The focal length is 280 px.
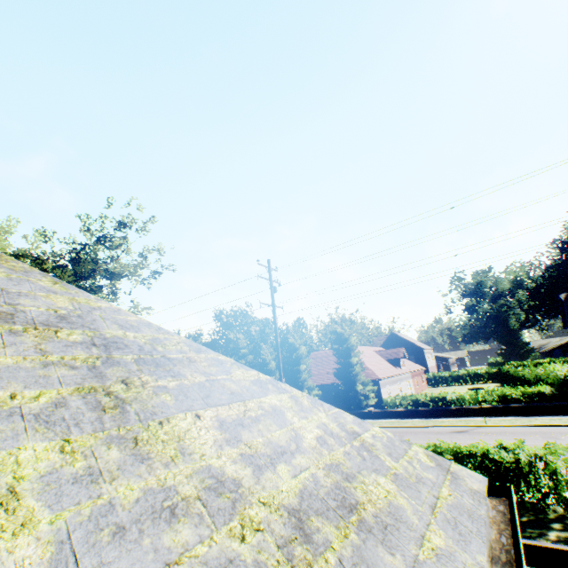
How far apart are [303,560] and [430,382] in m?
59.7

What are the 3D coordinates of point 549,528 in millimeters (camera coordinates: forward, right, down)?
(7742, 7246, 6666)

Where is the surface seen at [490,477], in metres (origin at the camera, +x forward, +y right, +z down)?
(8.95, 6.51, 6.09)

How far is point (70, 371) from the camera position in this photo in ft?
5.77

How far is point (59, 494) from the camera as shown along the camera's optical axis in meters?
1.10

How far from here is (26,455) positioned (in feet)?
3.88

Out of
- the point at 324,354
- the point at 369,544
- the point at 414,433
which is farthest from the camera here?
the point at 324,354

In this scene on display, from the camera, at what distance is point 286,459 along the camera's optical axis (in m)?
1.88

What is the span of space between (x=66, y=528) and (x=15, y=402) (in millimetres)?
721

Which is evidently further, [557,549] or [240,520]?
[557,549]

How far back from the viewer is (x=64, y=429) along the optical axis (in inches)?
53.9

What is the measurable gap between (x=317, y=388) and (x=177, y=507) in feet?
115

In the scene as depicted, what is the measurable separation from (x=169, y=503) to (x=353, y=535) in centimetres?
100

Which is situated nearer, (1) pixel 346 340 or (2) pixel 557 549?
(2) pixel 557 549

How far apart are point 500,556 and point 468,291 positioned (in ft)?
295

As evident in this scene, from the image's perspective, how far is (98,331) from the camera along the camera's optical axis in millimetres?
2328

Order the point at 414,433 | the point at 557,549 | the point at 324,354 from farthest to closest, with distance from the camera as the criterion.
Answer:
the point at 324,354
the point at 414,433
the point at 557,549

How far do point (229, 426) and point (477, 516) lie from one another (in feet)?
6.89

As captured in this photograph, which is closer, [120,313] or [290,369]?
[120,313]

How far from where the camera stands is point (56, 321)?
2.20 meters

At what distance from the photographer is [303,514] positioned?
1.52 metres

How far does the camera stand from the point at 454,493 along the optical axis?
7.93 ft

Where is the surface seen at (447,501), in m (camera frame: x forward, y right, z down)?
(2.24, 1.29, 1.72)
